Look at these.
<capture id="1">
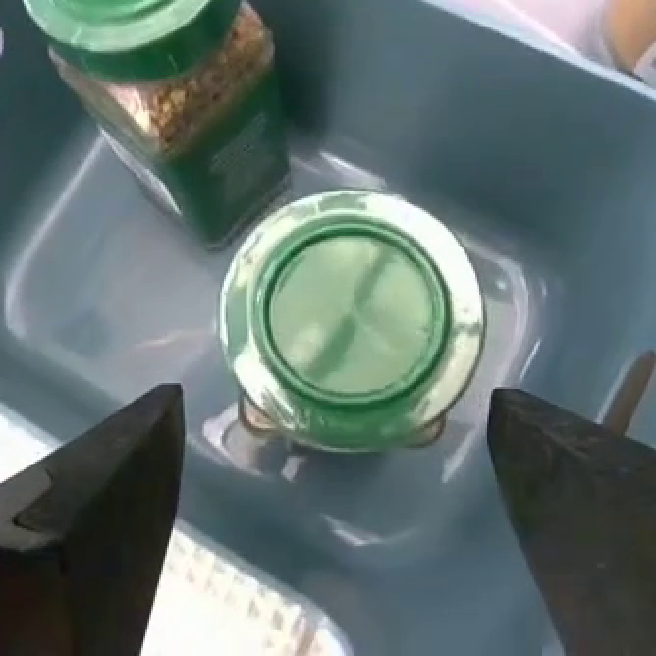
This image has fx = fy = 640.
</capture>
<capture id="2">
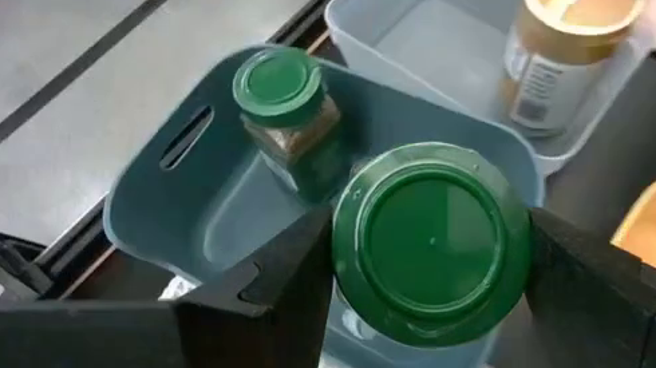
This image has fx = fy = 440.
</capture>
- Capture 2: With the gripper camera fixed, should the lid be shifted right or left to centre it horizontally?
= left
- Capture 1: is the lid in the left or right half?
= left
